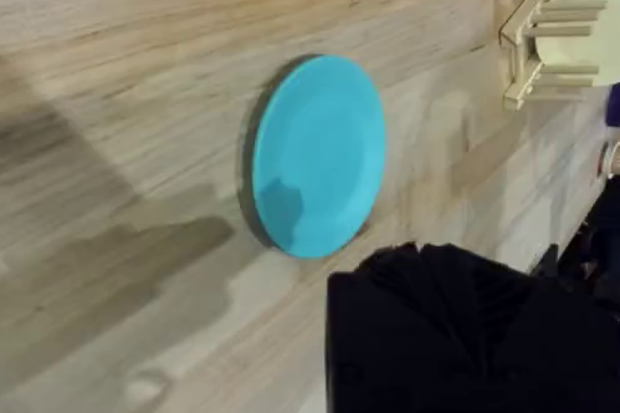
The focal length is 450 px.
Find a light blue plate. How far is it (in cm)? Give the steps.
Pixel: (321, 137)
Endpoints: (318, 57), (318, 256)
Size in pixels = 256 - 57 = 199 px
Actual size ≈ 11.2 cm
Distance = focal length * actual size / size in pixels = 450 * 11.2 / 199 = 25.3 cm
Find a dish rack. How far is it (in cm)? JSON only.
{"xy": [544, 81], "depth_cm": 47.6}
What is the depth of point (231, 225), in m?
0.227
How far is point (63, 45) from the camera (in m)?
0.154
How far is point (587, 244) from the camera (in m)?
1.679
